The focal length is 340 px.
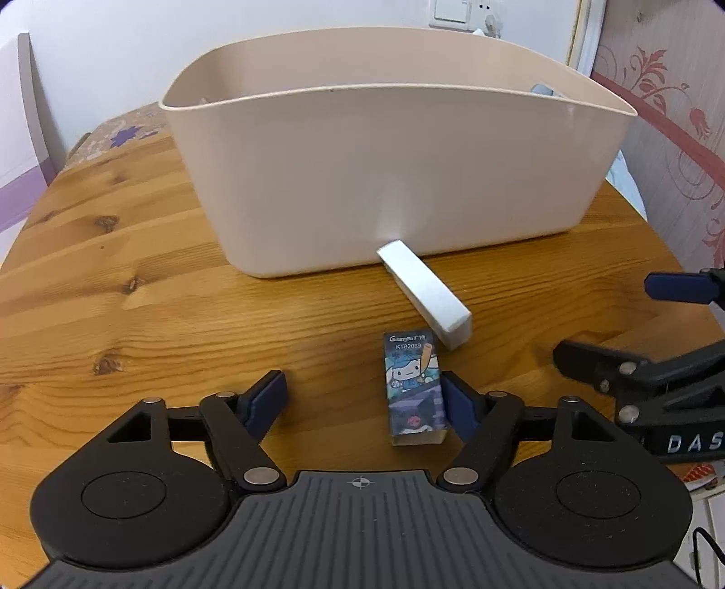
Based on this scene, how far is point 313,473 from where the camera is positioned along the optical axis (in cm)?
6.2

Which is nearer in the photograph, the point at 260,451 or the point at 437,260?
the point at 260,451

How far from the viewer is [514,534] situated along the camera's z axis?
0.138ft

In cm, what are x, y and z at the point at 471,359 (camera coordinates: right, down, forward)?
(5.9, 3.4, 17.3)

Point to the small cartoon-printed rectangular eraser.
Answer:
(415, 390)

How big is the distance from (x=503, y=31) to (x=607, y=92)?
0.549 m

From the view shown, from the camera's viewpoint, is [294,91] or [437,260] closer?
[294,91]

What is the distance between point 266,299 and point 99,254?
0.176 m

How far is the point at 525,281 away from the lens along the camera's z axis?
20.8 centimetres

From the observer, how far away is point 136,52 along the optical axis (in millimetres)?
385

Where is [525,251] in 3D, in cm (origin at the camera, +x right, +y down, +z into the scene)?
(12.0, -3.4, 22.5)

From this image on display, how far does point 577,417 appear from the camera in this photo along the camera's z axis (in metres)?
0.080

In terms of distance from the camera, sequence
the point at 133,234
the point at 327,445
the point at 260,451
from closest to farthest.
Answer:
the point at 260,451 < the point at 327,445 < the point at 133,234

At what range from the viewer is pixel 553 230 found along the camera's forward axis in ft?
0.721

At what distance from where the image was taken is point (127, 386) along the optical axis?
158 mm

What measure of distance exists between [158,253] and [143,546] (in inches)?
9.22

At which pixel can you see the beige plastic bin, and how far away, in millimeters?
(389,177), 146 millimeters

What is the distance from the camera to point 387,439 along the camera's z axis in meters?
0.148

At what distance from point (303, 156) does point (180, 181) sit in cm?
22.5
